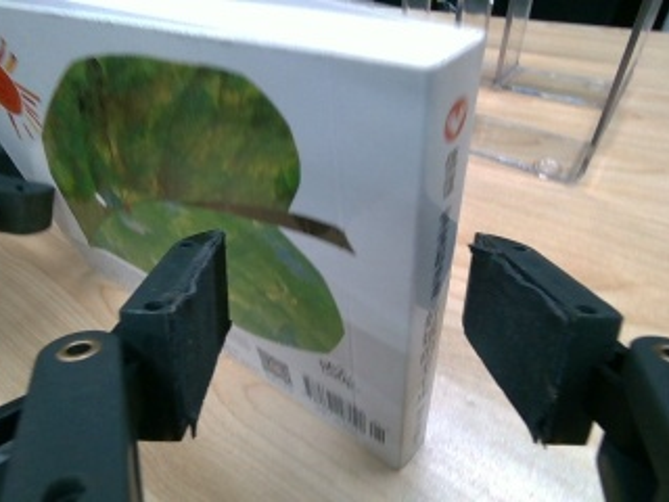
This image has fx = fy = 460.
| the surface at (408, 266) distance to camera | 7.9 cm |
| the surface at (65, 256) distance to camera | 23.2 cm |
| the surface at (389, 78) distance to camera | 6.3 cm |
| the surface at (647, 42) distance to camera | 39.3 cm |
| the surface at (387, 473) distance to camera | 14.5 cm |
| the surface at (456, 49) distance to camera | 6.4 cm |
